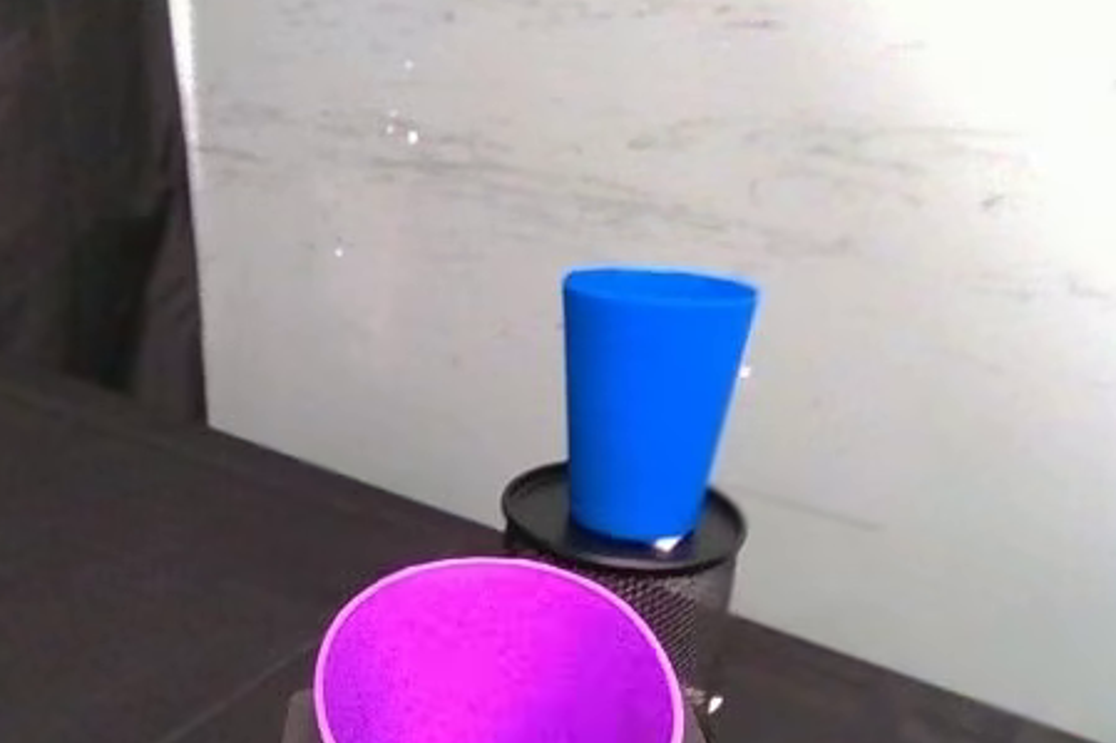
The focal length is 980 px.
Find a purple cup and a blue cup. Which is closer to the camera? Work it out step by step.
Purple cup: pixel (498, 697), depth: about 16.8 cm
Blue cup: pixel (657, 336), depth: about 29.3 cm
Compare the depths: 16.8 < 29.3
Closer to the camera: purple cup
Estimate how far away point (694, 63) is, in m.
0.68
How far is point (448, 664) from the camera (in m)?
0.17
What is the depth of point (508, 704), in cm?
16.8
